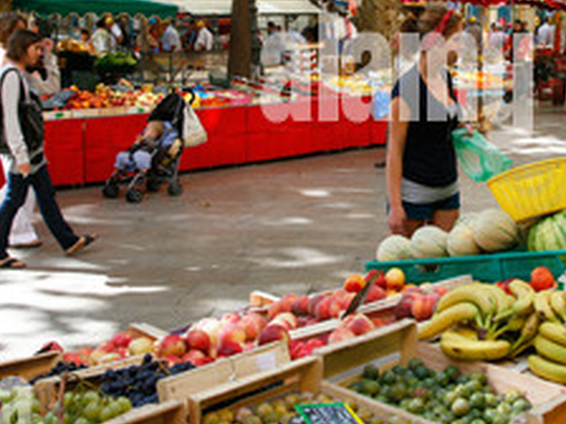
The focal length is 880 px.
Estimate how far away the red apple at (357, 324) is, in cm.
339.3
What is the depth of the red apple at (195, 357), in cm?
348.4
